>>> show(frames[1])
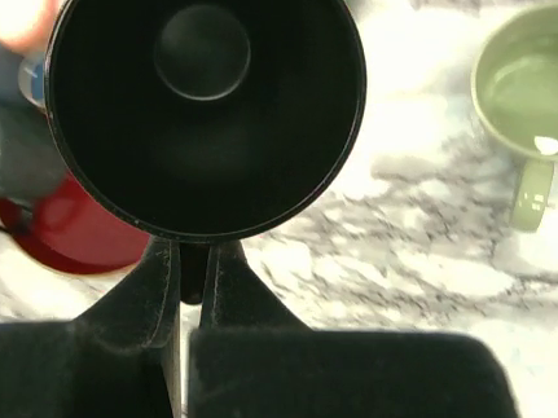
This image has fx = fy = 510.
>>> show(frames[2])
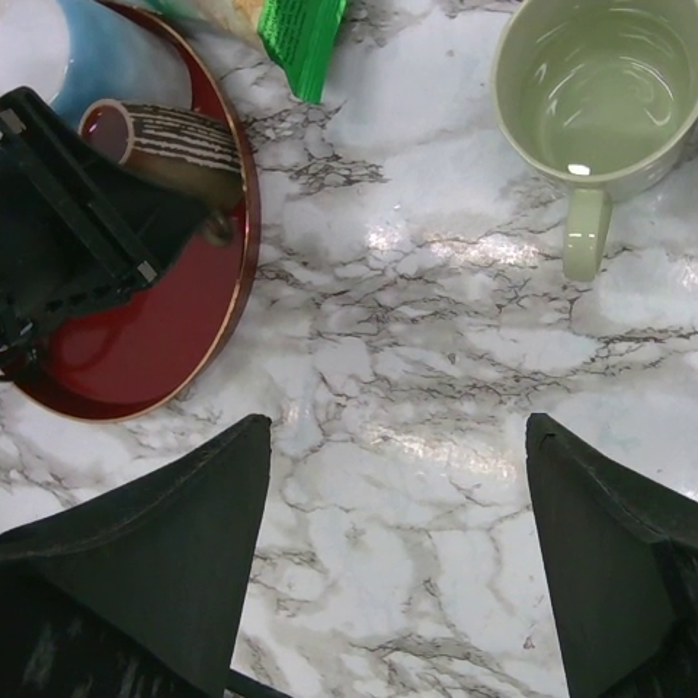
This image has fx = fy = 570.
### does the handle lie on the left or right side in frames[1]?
right

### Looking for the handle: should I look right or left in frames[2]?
right

